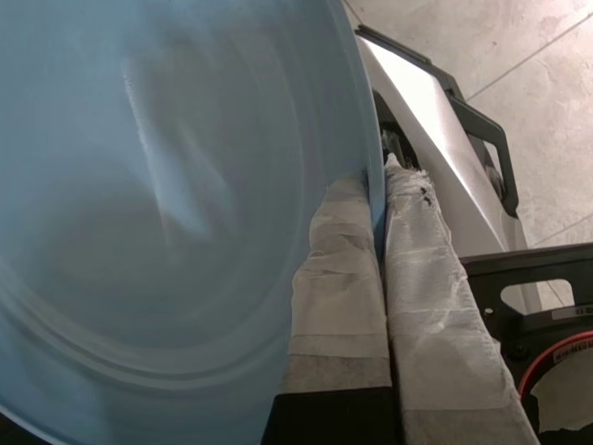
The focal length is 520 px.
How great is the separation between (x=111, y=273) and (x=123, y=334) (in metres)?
0.023

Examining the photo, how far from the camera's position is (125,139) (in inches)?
7.43

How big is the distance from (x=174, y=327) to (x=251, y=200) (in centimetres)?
6.0

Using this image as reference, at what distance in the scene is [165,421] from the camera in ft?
0.617

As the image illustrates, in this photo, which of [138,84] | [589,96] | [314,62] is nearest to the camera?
[314,62]

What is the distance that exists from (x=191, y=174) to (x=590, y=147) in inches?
38.51

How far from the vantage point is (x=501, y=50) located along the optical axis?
93.4cm

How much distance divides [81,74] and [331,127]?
0.310ft

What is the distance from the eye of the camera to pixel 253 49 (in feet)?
0.498

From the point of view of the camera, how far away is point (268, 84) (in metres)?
0.154

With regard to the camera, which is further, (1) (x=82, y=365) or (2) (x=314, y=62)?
(1) (x=82, y=365)

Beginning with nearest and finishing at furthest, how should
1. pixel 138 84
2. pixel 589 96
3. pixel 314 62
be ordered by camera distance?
pixel 314 62
pixel 138 84
pixel 589 96

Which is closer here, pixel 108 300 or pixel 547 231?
pixel 108 300

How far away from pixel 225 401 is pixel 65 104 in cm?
11.7

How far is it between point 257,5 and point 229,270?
8.8 cm

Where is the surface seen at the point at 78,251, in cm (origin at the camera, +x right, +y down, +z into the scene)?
(-8.2, 1.1, 20.4)

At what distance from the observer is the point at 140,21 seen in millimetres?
166

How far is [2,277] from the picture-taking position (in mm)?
205

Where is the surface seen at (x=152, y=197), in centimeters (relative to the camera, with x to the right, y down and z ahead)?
(-5.2, -0.9, 19.3)

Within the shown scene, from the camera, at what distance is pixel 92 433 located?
0.190 m

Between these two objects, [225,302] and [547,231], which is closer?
[225,302]

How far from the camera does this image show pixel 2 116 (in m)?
0.191

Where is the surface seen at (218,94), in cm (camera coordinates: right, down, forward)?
(-2.4, -4.0, 16.6)
